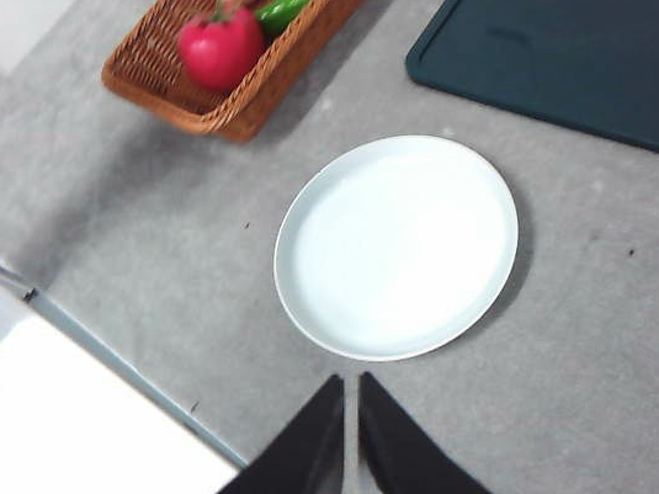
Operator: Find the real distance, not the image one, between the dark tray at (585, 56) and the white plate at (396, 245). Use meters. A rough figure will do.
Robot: Best guess: 0.21 meters.
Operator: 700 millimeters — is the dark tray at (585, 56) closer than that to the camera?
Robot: yes
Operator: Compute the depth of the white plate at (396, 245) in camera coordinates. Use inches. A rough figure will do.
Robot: It's about 17 inches away.
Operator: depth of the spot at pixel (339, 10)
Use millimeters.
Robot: It's 536 millimeters away.
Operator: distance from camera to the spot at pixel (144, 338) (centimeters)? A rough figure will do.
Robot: Around 48 centimeters.
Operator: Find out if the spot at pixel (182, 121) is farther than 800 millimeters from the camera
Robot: no
